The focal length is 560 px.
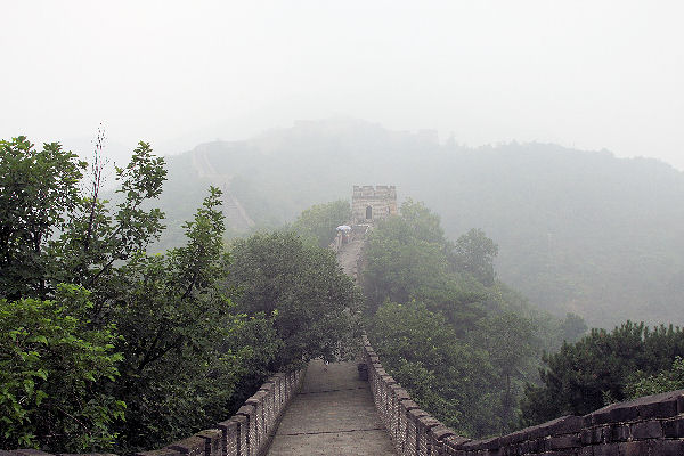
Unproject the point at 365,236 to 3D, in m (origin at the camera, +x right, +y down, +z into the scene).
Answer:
(2.34, 0.86, 56.00)

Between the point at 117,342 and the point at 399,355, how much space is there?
17.4m

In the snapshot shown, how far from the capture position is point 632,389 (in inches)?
623

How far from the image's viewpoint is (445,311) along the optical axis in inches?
1474

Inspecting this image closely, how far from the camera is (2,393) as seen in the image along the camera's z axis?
634 cm

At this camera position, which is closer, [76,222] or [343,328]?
[76,222]

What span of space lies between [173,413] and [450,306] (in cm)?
2950

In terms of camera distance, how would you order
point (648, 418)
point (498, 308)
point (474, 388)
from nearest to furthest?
point (648, 418) < point (474, 388) < point (498, 308)

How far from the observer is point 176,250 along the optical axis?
10008mm

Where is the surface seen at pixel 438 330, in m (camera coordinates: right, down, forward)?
(4.73, 5.01, 27.45)

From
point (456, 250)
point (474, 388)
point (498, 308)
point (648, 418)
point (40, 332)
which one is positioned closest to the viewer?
point (648, 418)

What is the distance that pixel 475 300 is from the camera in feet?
129

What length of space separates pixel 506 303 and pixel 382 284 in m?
14.9

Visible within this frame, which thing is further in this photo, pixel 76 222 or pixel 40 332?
pixel 76 222

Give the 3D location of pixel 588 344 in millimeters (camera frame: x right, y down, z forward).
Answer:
(8891, 4209, 20125)

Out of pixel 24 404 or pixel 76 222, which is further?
pixel 76 222

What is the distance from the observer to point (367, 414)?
18.3 meters

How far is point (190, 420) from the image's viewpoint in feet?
37.3

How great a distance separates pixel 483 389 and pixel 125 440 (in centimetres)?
2485

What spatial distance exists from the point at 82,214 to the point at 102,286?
5.78 ft

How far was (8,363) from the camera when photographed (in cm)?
652

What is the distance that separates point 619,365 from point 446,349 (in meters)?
9.79

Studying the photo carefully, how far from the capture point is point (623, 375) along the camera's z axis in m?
17.9
